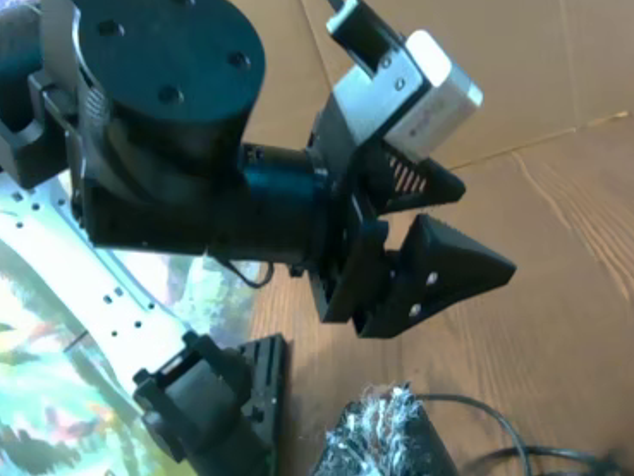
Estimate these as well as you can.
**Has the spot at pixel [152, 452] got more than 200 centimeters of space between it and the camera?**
no

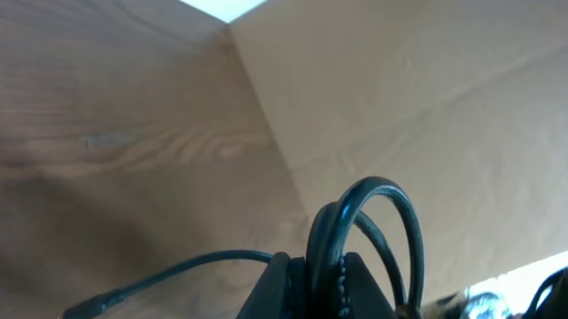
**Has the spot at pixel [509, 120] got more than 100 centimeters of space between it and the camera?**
no

